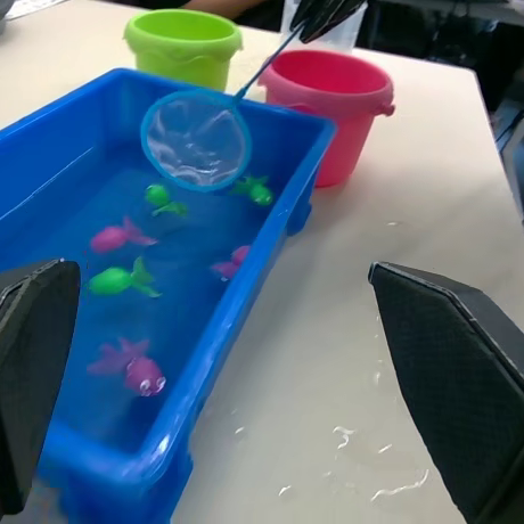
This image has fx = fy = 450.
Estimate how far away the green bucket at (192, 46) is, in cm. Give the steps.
Physical size ≈ 10.7 cm
Opposite edges: (125, 30), (231, 56)
Apparent size = √((231 - 125)² + (56 - 30)²) = 109 px
Distance from the camera = focal length · physical size / apparent size = 450 · 10.7 / 109 = 44.2 cm
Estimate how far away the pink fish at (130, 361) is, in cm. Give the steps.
Physical size ≈ 3.8 cm
Opposite edges: (101, 348), (163, 376)
Apparent size = √((163 - 101)² + (376 - 348)²) = 68 px
Distance from the camera = focal length · physical size / apparent size = 450 · 3.8 / 68 = 25.1 cm
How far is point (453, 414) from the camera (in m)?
0.071
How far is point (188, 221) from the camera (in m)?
0.344
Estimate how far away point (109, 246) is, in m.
0.302
